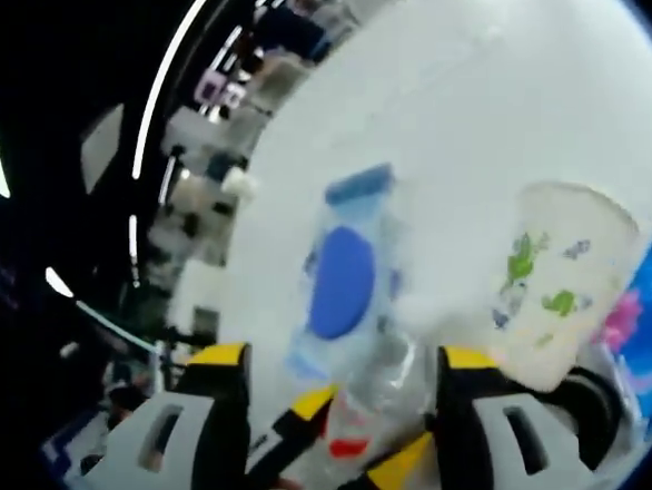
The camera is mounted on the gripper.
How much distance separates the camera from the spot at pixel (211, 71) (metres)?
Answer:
2.207 metres
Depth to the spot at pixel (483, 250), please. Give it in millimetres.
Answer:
133 millimetres
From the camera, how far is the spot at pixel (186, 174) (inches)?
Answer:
161.4 inches
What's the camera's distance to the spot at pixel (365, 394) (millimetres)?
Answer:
109 millimetres
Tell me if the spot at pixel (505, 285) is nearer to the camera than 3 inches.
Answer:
No
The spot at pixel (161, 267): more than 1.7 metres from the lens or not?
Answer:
Yes
